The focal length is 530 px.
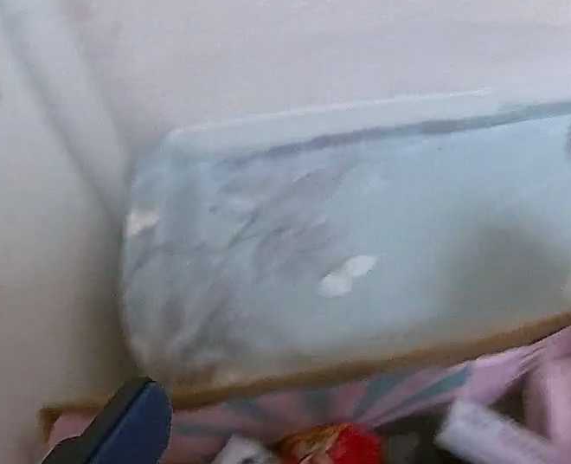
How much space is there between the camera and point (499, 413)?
0.942 feet

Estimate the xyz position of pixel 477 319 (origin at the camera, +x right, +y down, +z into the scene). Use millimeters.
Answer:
(132, 60, 348)

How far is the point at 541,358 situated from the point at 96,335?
29.7 cm

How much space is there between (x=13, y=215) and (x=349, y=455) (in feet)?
0.805

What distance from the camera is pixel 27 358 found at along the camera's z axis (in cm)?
29.2

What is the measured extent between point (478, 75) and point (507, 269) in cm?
16.5

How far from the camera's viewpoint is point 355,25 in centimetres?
36.0

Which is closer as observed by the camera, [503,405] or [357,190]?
[503,405]

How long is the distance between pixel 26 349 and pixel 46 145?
138 mm

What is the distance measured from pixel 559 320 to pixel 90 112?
34.7cm

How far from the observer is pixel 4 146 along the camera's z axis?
0.294 m

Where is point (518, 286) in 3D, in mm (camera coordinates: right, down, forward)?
(168, 39, 358)

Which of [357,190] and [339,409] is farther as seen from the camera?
[357,190]

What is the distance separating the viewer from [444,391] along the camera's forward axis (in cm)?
27.1

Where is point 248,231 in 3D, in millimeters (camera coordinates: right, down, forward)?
(-28, -1, 403)

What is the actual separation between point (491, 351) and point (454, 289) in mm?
118

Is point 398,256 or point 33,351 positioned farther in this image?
point 398,256

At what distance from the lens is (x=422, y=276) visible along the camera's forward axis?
1.218ft

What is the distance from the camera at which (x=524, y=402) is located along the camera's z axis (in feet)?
0.913

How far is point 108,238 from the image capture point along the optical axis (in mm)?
414

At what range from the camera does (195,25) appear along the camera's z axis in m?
0.342
